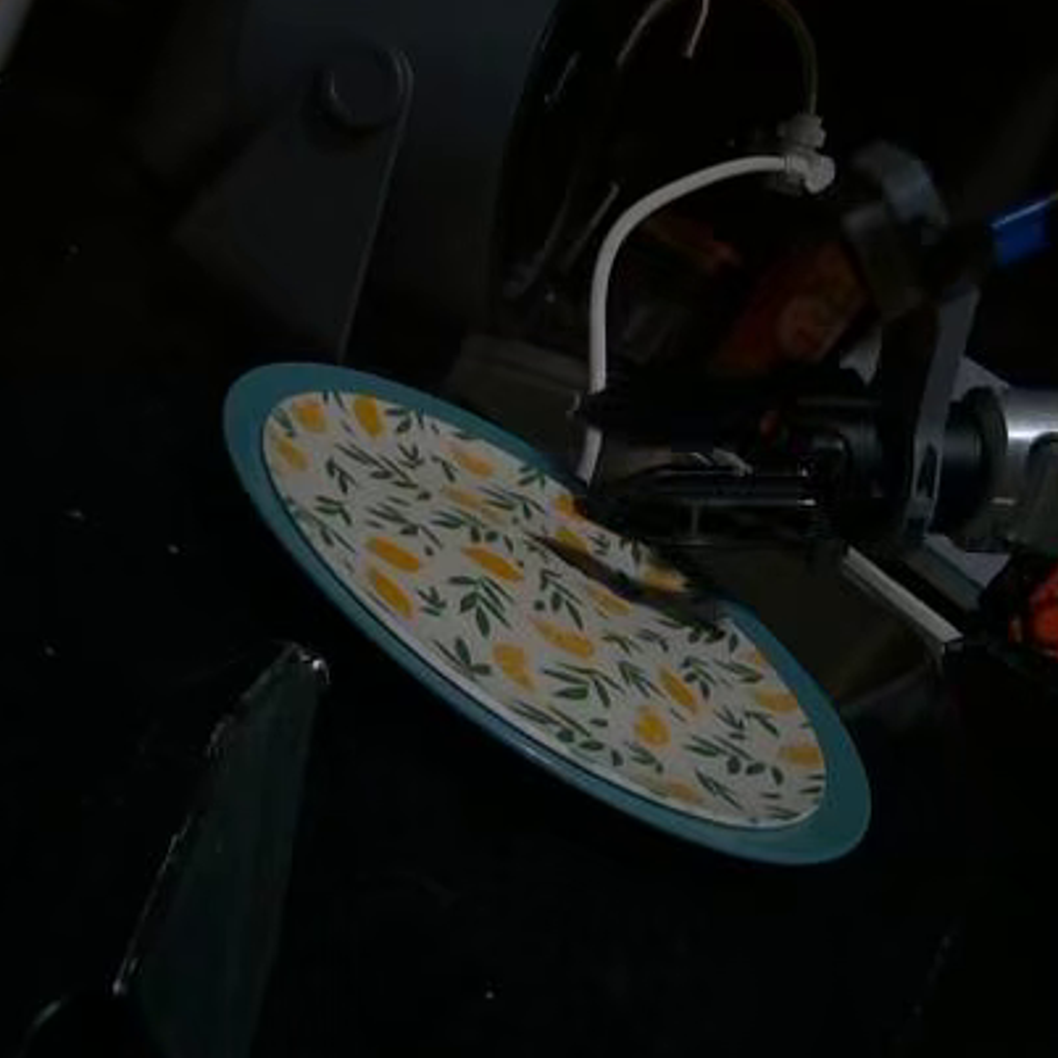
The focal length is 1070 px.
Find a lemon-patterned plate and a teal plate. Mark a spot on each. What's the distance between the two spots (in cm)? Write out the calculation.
Lemon-patterned plate: at (419, 511), depth ≈ 30.2 cm
Teal plate: at (835, 827), depth ≈ 26.9 cm
Difference across the image ≈ 13.6 cm
Depth difference = 30.2 - 26.9 = 3.3 cm
Straight-line distance = √(difference across the image² + depth difference²) = √(13.6² + 3.3²) = 14.0 cm
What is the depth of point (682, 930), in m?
0.224
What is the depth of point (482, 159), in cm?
35.1
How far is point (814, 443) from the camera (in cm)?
35.0
